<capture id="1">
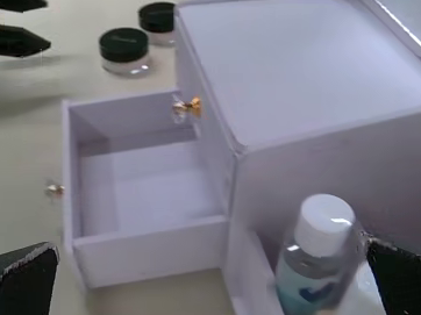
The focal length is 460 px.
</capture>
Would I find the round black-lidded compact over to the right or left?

left

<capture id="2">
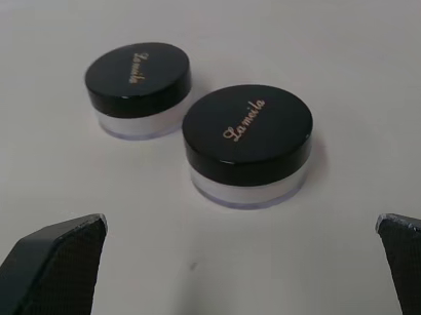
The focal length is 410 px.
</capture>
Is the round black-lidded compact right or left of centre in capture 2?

left

